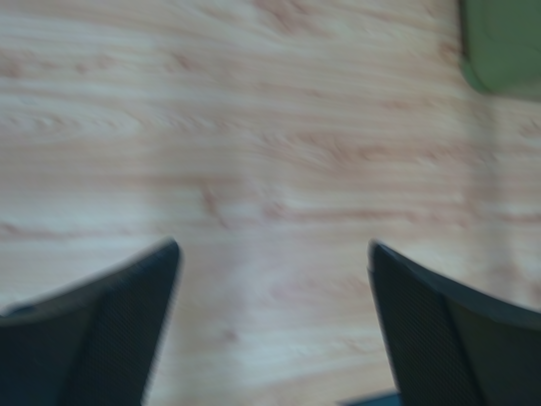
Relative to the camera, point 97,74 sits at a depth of 37.8cm.
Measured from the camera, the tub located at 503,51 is 50.4cm away.
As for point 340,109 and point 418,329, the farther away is point 340,109.
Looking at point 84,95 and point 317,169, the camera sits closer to point 84,95.
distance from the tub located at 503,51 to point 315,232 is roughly 40.6cm
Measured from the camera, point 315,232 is 46.3cm away.
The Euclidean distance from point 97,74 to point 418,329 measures 41.9cm.
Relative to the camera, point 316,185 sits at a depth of 46.8cm.
